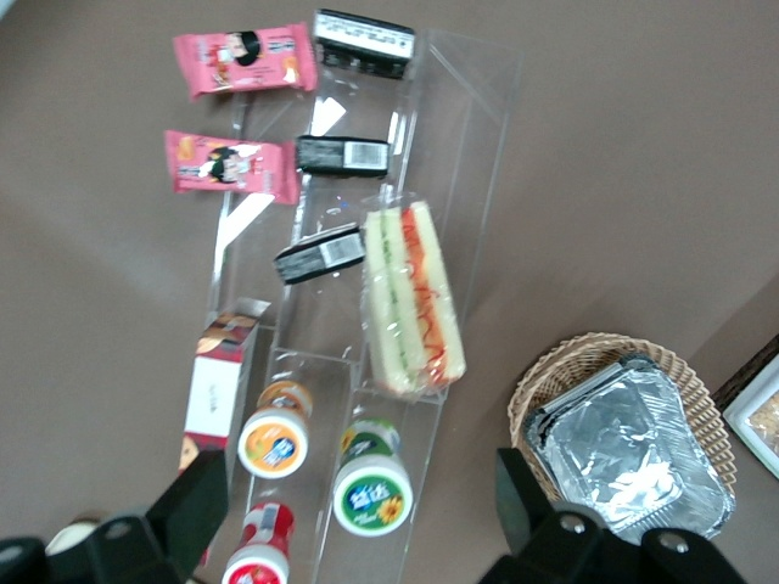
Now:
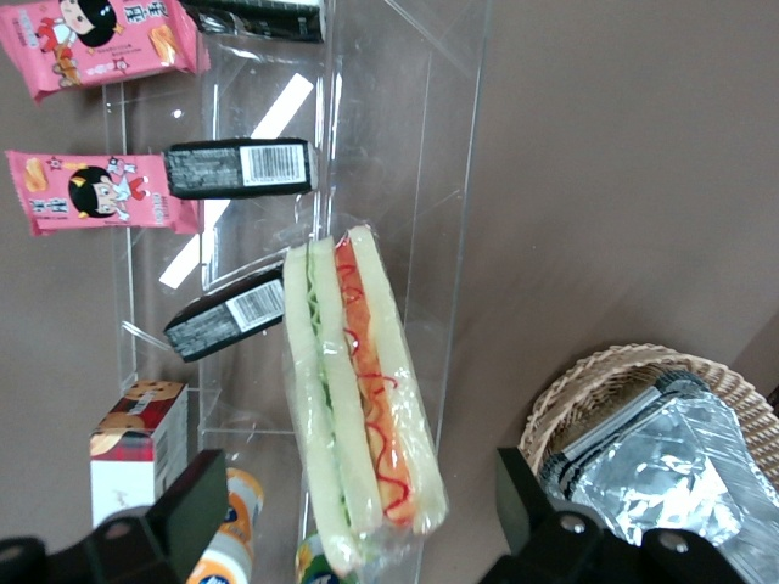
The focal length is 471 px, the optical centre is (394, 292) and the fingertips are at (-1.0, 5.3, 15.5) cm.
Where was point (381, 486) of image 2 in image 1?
[426, 350]
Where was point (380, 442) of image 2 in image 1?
[427, 325]
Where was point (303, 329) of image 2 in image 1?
[380, 258]
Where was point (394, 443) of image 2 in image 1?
[436, 326]
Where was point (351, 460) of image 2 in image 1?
[409, 332]
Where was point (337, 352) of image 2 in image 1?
[403, 272]
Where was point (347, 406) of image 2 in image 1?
[407, 304]
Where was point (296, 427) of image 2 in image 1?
[371, 317]
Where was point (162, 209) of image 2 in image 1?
[270, 183]
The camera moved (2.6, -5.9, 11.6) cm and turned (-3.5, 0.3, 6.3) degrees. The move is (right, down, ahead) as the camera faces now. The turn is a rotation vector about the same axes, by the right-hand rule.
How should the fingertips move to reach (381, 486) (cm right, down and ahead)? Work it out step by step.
Match in image 1: (426, 350)
Lens distortion: small
Corrected for the turn = (426, 350) rotated by (3.5, -0.3, -6.3) degrees = (428, 317)
Parallax in y = 317 - 486 = -169 px
Pixels from centre = 317 - 292 = 25 px
Depth = (focal length * move down - pixels from centre * move ahead) / parallax = (471 * (-5.9) - 25 * 11.6) / (-169) = (-2778.9 - 290) / (-169) = -3068.9 / (-169) = 18.2 cm
Right of the camera = (x - centre x) * depth / focal length = (381 - 394) * 18.2 / 471 = -0.5 cm
Down from the camera = (y - centre y) * depth / focal length = (486 - 292) * 18.2 / 471 = 7.5 cm
From the fingertips = (right, down, depth) - fingertips = (-0.5, 7.5, 18.2) - (-1.0, 5.3, 15.5) = (0.5, 2.2, 2.7) cm
Would closing now pinch that exact spot? no
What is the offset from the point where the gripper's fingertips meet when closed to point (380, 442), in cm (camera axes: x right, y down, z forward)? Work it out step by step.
Match in image 1: (427, 325)
Lens distortion: small
Corrected for the turn = (427, 325) rotated by (3.5, -0.3, -6.3) degrees = (426, 293)
Parallax in y = 293 - 442 = -149 px
Pixels from centre = 293 - 292 = 1 px
Depth = (focal length * move down - pixels from centre * move ahead) / parallax = (471 * (-5.9) - 1 * 11.6) / (-149) = (-2778.9 - 11.6) / (-149) = -2790.5 / (-149) = 18.7 cm
Right of the camera = (x - centre x) * depth / focal length = (380 - 394) * 18.7 / 471 = -0.6 cm
Down from the camera = (y - centre y) * depth / focal length = (442 - 292) * 18.7 / 471 = 6.0 cm
From the fingertips = (right, down, depth) - fingertips = (-0.6, 6.0, 18.7) - (-1.0, 5.3, 15.5) = (0.4, 0.7, 3.2) cm
Would closing now pinch that exact spot? no
